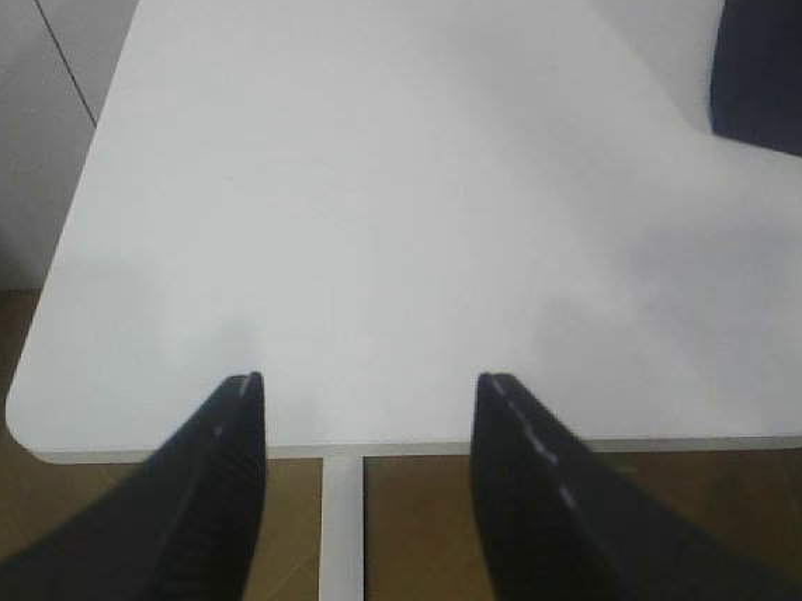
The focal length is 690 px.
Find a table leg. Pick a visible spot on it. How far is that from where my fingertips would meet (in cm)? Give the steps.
Where the fingertips would meet: pixel (372, 445), depth ≈ 12.0 cm
Table leg: pixel (344, 532), depth ≈ 98.4 cm
Forward = object depth − fingertip depth = 98.4 − 12.0 = 86.4 cm
Right of the fingertips ≈ -1.9 cm
Down from the fingertips ≈ 37.7 cm
Distance = √(forward² + right² + down²) = √(86.4² + (-1.9)² + 37.7²) = 94.3 cm
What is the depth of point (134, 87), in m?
0.49
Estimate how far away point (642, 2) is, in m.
0.52
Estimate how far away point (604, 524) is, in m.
0.07
